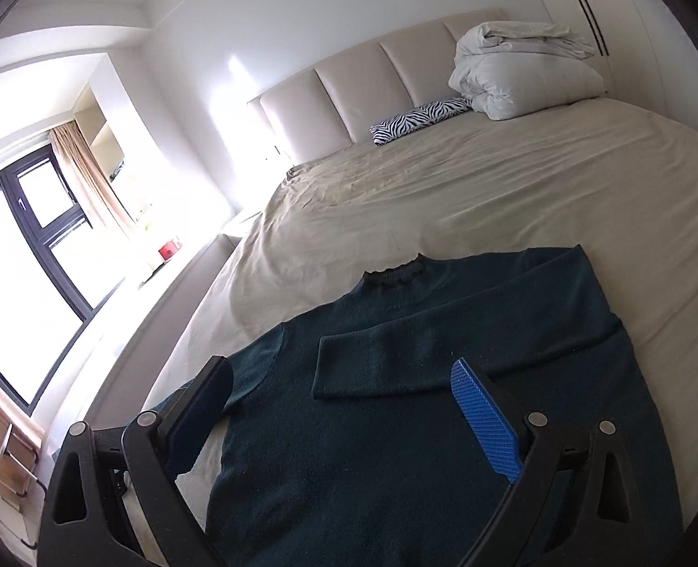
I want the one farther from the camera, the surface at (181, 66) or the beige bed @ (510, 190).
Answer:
surface at (181, 66)
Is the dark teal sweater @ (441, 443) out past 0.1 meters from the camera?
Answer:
yes
